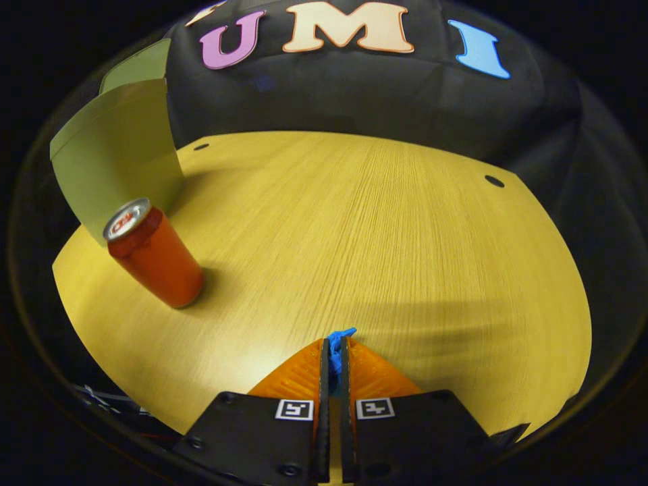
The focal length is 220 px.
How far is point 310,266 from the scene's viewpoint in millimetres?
213

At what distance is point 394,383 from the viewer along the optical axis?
79 millimetres

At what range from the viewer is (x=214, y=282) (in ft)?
0.649

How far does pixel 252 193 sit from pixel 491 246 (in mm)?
359

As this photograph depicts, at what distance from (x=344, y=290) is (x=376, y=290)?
1.17 inches

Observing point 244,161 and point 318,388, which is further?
point 244,161

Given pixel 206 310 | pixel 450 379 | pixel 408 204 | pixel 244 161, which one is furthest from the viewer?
pixel 244 161

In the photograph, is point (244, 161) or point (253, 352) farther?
point (244, 161)

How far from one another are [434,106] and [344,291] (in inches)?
23.05

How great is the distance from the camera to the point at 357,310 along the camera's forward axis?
0.177 metres

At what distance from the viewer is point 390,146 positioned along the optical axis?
1.571 feet

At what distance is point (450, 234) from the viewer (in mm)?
246

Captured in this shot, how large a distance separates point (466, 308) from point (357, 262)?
126 mm

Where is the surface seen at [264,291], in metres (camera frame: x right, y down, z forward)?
(-0.056, 0.051, 0.192)

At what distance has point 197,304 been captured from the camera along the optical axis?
0.178 meters

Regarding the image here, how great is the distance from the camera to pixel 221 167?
0.391 meters

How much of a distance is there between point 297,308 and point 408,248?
5.54 inches

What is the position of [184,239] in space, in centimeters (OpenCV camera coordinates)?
(-18.4, -0.7, 24.2)

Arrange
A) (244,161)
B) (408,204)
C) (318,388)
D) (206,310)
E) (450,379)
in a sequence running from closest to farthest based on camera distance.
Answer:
(318,388) → (450,379) → (206,310) → (408,204) → (244,161)

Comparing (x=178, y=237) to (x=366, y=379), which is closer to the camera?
(x=366, y=379)

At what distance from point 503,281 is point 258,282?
0.914ft

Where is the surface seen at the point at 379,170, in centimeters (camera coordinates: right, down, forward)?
(10.0, -15.3, 36.9)

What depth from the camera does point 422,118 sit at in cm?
45.4
